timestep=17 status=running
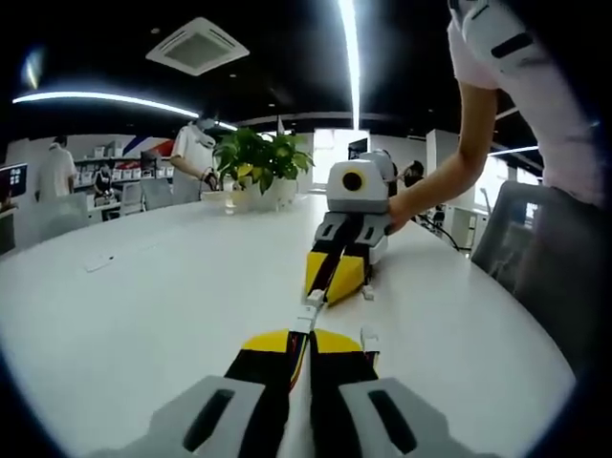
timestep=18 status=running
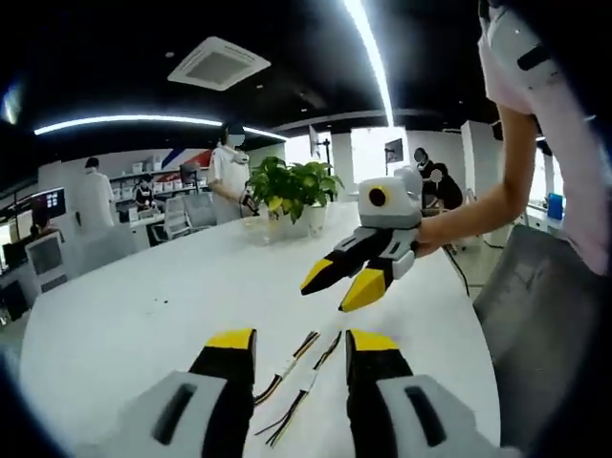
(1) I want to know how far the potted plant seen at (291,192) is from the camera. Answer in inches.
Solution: 28.6 inches
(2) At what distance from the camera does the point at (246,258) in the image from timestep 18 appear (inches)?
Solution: 24.4 inches
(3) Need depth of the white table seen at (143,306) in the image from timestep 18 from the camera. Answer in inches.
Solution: 13.1 inches
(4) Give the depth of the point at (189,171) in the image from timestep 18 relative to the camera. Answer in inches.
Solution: 147.5 inches
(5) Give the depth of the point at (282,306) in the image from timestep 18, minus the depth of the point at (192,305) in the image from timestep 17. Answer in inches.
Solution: 7.8 inches
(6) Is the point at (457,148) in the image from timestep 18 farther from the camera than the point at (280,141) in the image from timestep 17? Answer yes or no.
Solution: yes
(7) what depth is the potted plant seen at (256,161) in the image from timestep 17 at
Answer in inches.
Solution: 24.9 inches
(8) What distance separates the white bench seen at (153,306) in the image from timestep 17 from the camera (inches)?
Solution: 5.6 inches
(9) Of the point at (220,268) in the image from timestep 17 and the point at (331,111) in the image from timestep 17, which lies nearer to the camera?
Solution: the point at (220,268) in the image from timestep 17
